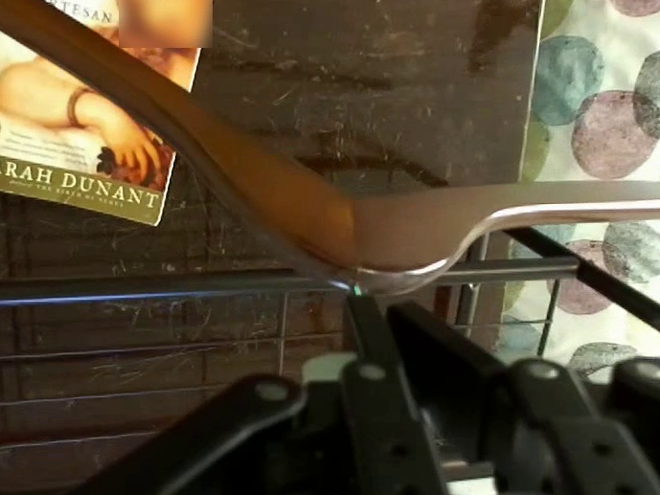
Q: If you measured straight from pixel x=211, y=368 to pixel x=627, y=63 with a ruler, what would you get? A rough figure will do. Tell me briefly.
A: As the crow flies, pixel x=211, y=368 to pixel x=627, y=63 is 87 cm.
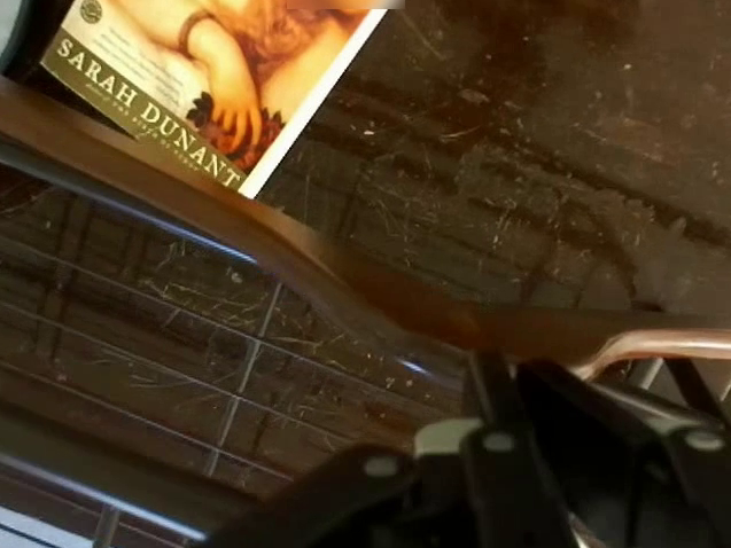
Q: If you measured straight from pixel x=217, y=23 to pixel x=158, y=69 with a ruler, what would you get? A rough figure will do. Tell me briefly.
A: As the crow flies, pixel x=217, y=23 to pixel x=158, y=69 is 4 cm.
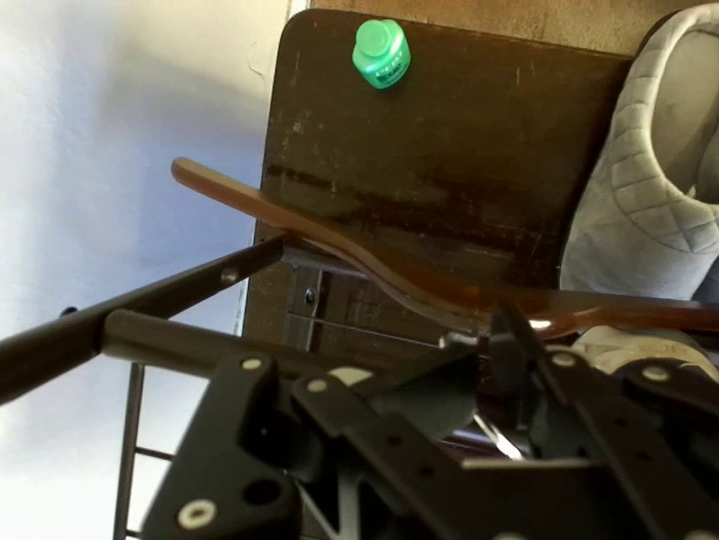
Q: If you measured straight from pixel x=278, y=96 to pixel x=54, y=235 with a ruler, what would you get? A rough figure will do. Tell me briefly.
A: As the crow flies, pixel x=278, y=96 to pixel x=54, y=235 is 32 cm.
